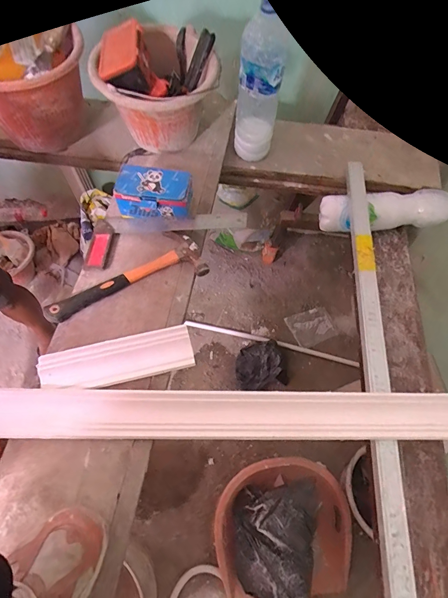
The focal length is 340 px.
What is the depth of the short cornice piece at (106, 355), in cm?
54.4
